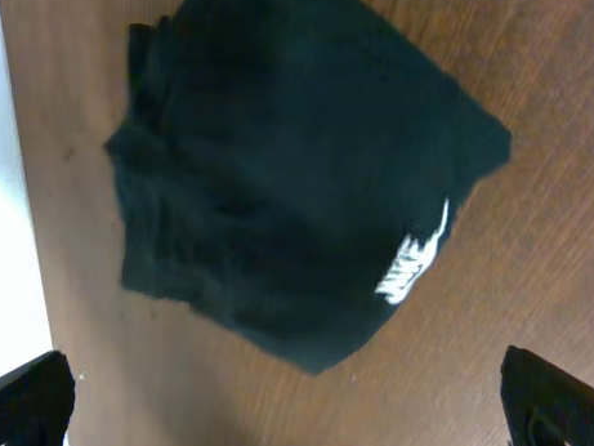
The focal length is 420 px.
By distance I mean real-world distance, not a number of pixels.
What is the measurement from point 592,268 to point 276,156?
11.4 cm

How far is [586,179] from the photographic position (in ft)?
0.447

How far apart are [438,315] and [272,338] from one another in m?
0.075

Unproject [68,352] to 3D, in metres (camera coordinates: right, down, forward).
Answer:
(-0.222, 0.126, 0.392)

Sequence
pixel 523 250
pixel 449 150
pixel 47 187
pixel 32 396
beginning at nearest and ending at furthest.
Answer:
pixel 32 396 < pixel 449 150 < pixel 523 250 < pixel 47 187

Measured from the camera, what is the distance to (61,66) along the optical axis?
0.235 m

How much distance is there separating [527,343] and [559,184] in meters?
0.065

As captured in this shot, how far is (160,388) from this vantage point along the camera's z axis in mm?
328

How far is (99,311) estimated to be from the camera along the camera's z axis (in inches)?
12.94

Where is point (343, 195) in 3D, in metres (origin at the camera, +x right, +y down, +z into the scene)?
(0.016, -0.010, 0.147)

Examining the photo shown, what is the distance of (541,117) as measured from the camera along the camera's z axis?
13.5 cm

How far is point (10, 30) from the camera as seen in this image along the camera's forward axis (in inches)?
9.61

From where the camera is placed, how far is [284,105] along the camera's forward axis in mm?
142

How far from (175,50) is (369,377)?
175 millimetres

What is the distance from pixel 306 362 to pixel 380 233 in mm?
87

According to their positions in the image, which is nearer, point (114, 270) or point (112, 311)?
point (114, 270)

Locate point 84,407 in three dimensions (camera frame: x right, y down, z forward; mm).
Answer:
(-227, 198, 432)

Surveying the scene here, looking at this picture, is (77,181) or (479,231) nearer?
(479,231)

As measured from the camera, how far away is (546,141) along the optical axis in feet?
0.450

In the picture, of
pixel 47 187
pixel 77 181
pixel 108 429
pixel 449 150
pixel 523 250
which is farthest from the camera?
pixel 108 429

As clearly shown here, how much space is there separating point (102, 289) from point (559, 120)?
0.996 feet

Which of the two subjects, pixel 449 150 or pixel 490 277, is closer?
pixel 449 150

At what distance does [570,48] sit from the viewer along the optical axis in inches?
4.93
